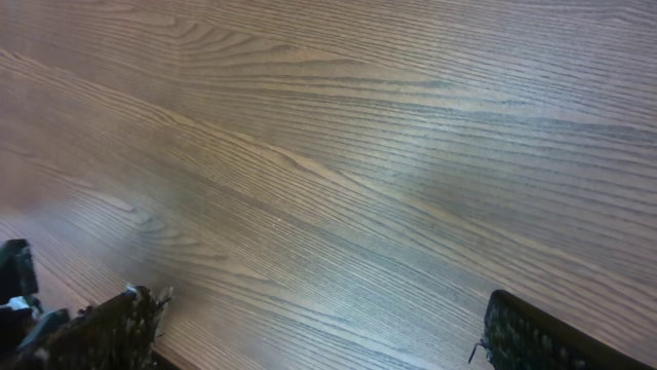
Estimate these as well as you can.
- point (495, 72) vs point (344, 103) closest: point (495, 72)
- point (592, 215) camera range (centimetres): 29.1
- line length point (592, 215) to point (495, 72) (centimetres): 15.4
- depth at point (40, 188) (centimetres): 59.6
